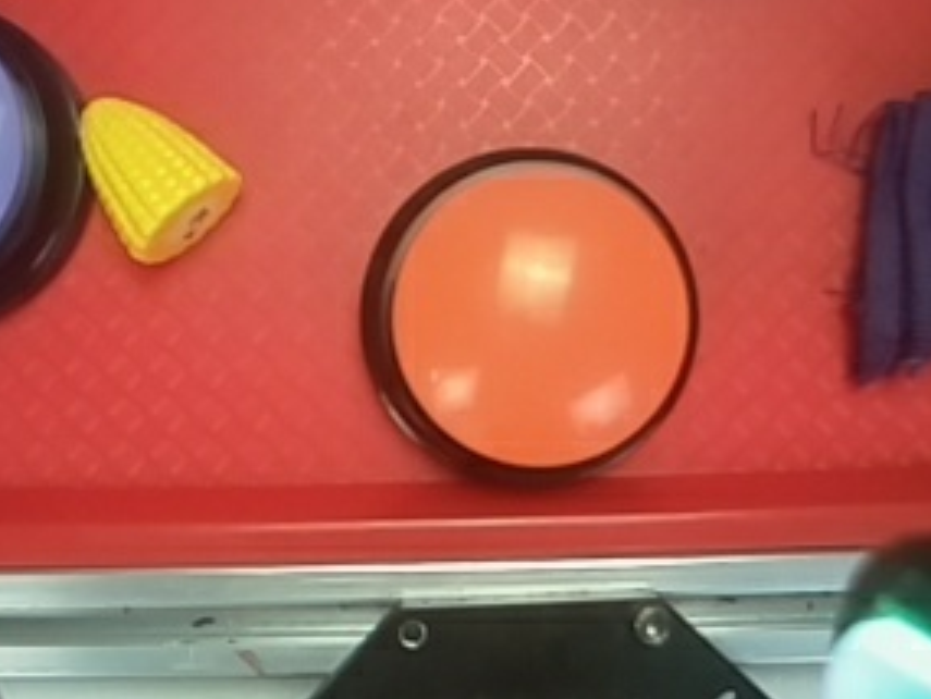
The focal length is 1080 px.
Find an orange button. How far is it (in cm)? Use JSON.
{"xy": [534, 315], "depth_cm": 25.4}
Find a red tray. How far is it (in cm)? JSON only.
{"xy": [331, 21], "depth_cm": 29.2}
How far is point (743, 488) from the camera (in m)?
0.284
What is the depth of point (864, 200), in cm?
29.2
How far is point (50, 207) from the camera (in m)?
0.270
